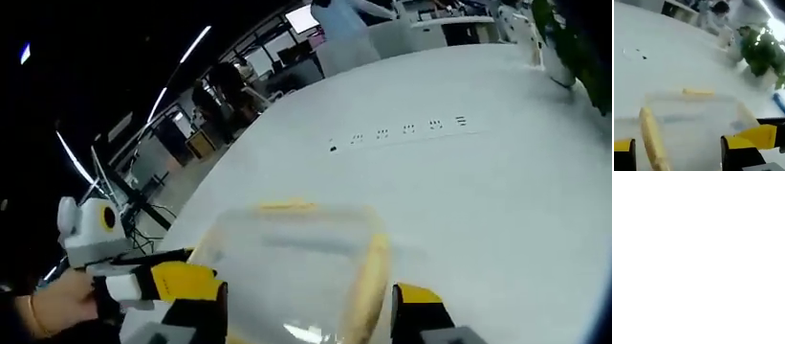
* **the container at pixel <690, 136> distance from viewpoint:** 204 millimetres
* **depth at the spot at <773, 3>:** 3699 millimetres
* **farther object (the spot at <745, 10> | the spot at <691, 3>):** the spot at <745, 10>
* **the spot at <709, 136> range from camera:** 225 millimetres
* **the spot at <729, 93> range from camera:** 396 millimetres
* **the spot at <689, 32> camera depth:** 726 millimetres
